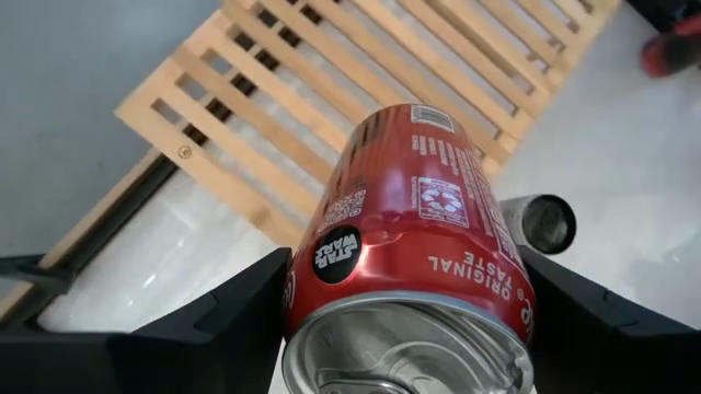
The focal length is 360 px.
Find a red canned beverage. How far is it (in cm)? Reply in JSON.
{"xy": [422, 219], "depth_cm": 7.3}
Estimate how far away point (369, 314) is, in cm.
6.8
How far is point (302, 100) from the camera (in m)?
0.271
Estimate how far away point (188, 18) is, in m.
1.244
